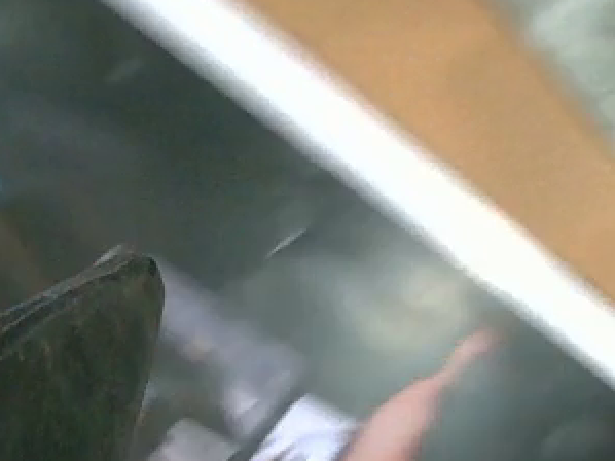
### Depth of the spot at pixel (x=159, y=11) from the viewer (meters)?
In this image, the depth of the spot at pixel (x=159, y=11) is roughly 0.229 m.

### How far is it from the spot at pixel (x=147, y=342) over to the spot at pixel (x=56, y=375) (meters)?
Between the spot at pixel (x=147, y=342) and the spot at pixel (x=56, y=375), the distance is 0.036 m.

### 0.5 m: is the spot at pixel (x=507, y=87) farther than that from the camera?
no

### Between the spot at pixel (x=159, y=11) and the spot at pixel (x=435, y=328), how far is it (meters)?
The estimated distance from the spot at pixel (x=159, y=11) to the spot at pixel (x=435, y=328) is 0.116 m.

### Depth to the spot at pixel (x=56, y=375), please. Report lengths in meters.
The spot at pixel (x=56, y=375) has a depth from the camera of 0.117 m.

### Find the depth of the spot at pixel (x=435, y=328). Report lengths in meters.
Judging by eye, the spot at pixel (x=435, y=328) is 0.258 m from the camera.

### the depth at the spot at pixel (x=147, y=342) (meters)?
The distance between the lens and the spot at pixel (x=147, y=342) is 0.152 m.

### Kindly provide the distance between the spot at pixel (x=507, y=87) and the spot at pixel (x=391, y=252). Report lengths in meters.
In the real scene, the spot at pixel (x=507, y=87) and the spot at pixel (x=391, y=252) are separated by 0.057 m, point to point.

